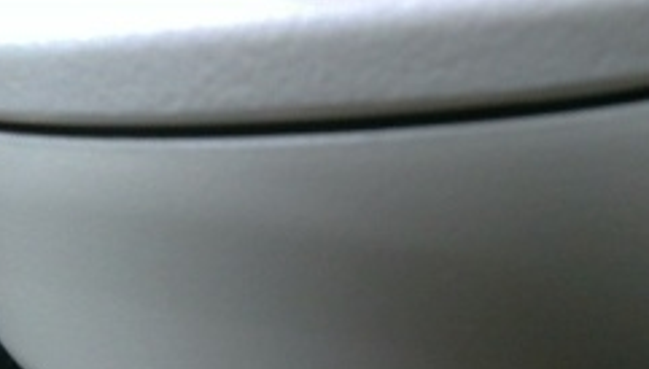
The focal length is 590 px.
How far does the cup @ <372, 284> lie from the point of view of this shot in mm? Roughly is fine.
46
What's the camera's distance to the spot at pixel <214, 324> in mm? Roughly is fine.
48
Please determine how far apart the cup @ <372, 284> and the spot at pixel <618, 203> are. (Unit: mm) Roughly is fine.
20
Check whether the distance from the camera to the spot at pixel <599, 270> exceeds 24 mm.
yes
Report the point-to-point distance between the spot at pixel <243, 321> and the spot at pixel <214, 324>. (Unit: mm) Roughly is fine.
3
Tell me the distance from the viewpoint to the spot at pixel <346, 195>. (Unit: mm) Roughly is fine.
44
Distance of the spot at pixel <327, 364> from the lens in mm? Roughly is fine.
48
